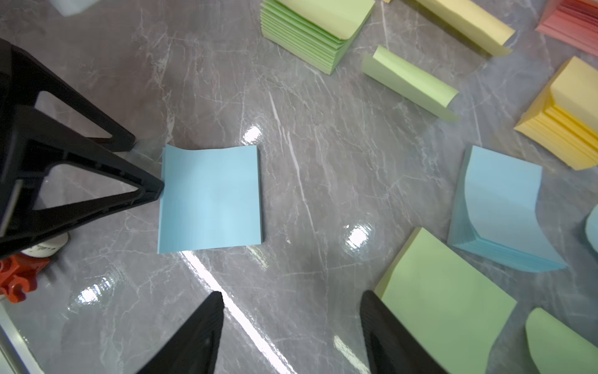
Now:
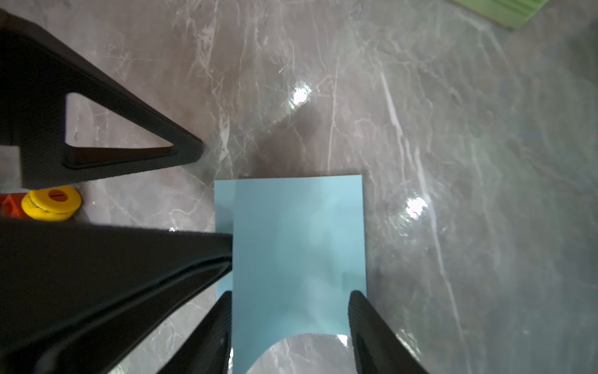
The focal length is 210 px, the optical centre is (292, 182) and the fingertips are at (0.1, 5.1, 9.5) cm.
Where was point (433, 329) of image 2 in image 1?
[300, 234]
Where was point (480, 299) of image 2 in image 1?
[322, 212]
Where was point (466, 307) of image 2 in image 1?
[316, 217]
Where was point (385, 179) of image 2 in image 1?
[272, 149]
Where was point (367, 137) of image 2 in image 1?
[262, 126]
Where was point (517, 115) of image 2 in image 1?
[333, 114]
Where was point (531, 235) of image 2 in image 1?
[343, 173]
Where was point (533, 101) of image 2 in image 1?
[339, 108]
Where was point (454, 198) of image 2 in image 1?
[307, 157]
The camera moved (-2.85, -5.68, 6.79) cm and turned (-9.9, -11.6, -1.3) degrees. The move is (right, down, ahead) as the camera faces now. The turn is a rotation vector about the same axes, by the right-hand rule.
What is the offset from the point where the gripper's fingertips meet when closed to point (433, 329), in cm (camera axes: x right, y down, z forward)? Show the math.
In image 1: (300, 234)
Lens distortion: small
With the camera's turn undone = (300, 234) rotated by (9.9, 11.6, 1.3) degrees = (342, 198)
Disparity in y = 198 - 329 = -131 px
Pixels from centre = 198 - 182 = 16 px
Depth = (focal length · move down - pixels from centre · move ahead) / disparity = (210 · (-5.68) - 16 · 6.79) / (-131) = (-1192.8 - 108.64) / (-131) = -1301.44 / (-131) = 9.9 cm
Right of the camera ≈ 6.7 cm
Down from the camera ≈ 6.5 cm
Offset = (right, down, depth) - fingertips = (6.7, 6.5, 9.9) - (0.1, 5.1, 9.5) = (6.6, 1.4, 0.4) cm
Would the fingertips close on that exact spot? no
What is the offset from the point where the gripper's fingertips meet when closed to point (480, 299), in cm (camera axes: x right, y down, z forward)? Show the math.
In image 1: (322, 212)
Lens distortion: small
With the camera's turn undone = (322, 212) rotated by (9.9, 11.6, 1.3) degrees = (367, 177)
Disparity in y = 177 - 299 = -122 px
Pixels from centre = 177 - 182 = -5 px
Depth = (focal length · move down - pixels from centre · move ahead) / disparity = (210 · (-5.68) - (-5) · 6.79) / (-122) = (-1192.8 - (-33.95)) / (-122) = -1158.85 / (-122) = 9.5 cm
Right of the camera ≈ 8.5 cm
Down from the camera ≈ 5.0 cm
Offset = (right, down, depth) - fingertips = (8.5, 5.0, 9.5) - (0.1, 5.1, 9.5) = (8.4, -0.1, 0.0) cm
Would the fingertips close on that exact spot? no
